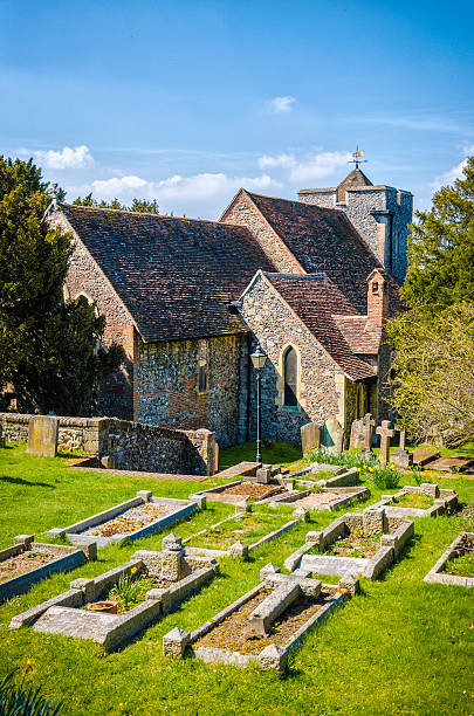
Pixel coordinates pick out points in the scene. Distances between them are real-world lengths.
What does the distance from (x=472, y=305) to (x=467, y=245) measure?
3.90 meters

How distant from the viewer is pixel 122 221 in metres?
28.0

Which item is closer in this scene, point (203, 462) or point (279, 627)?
point (279, 627)

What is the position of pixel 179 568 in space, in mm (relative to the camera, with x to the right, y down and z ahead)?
(-829, 3035, 10836)

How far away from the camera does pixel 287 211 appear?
35.7 meters

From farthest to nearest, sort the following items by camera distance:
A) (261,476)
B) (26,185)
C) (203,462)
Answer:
1. (26,185)
2. (203,462)
3. (261,476)

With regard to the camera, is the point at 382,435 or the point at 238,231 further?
the point at 238,231

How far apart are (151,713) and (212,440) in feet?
44.7

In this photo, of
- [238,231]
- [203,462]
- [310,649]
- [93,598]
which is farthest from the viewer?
[238,231]

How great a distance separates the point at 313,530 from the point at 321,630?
15.5 ft

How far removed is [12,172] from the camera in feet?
79.0

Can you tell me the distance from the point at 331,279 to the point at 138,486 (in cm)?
1891

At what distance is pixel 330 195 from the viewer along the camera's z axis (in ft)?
142

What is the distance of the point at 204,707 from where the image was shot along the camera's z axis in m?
7.54

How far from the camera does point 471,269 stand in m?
26.6

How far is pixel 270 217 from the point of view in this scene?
112 feet

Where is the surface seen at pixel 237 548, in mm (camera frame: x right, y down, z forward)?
(0, 3001, 11836)

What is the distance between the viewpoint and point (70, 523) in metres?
13.6

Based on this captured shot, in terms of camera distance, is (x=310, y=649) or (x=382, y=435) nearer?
(x=310, y=649)

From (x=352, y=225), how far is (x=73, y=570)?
3290 cm

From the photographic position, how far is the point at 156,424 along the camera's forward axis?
24859 mm

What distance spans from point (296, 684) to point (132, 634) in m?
2.29

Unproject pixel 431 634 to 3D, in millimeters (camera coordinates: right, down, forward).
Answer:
(2331, 3321, 9000)
